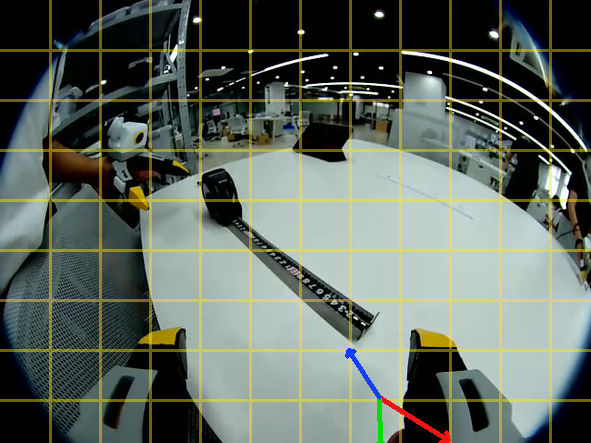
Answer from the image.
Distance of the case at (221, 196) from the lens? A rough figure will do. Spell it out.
two hundred eighty-nine millimetres
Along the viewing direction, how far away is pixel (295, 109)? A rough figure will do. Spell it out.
five thousand two hundred fifty-one millimetres
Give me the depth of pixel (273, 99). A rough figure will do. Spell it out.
four thousand eight hundred ninety-three millimetres
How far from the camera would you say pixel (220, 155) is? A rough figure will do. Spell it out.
three thousand four hundred sixty-three millimetres
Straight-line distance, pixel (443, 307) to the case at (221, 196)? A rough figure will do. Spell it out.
three hundred forty-nine millimetres
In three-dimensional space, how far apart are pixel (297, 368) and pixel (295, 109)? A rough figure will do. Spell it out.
six thousand five hundred twenty-nine millimetres
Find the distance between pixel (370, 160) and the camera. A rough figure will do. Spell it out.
six hundred twenty-two millimetres
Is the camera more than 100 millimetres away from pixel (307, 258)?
yep
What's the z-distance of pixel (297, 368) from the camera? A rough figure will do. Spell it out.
one hundred thirty-eight millimetres
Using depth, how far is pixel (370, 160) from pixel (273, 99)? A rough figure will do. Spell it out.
five thousand eight hundred forty-six millimetres
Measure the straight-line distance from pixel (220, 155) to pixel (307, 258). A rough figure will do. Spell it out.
three thousand nine hundred twenty-six millimetres
